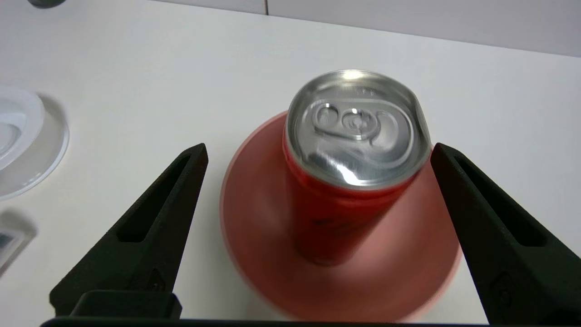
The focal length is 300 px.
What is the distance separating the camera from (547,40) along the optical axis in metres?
0.35

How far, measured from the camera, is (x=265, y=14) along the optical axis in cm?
39.4

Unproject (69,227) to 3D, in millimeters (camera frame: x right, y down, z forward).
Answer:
(-194, 54, 253)

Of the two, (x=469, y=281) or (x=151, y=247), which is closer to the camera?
(x=151, y=247)

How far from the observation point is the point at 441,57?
359 millimetres

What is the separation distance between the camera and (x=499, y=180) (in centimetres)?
27.9

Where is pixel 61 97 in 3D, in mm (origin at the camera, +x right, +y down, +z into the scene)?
(-255, -74, 322)

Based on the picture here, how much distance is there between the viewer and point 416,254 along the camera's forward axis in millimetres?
196

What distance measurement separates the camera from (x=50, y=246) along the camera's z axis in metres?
0.24

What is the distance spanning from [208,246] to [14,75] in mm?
315

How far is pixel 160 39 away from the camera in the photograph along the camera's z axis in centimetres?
36.9

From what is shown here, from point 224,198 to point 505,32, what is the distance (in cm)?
39.1

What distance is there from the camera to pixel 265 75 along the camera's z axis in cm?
34.1

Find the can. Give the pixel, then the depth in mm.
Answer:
[354, 131], 122 mm

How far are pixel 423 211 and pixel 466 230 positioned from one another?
0.12 meters

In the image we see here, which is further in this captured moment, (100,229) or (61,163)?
(61,163)

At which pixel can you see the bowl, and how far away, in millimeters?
[253, 236], 211 millimeters

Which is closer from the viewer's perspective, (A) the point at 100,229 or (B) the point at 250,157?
(B) the point at 250,157

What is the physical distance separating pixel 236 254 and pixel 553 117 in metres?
0.36
